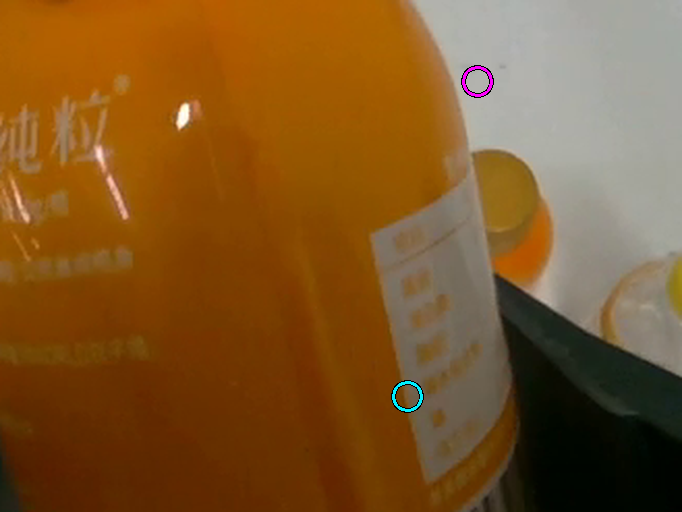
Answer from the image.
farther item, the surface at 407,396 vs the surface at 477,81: the surface at 477,81
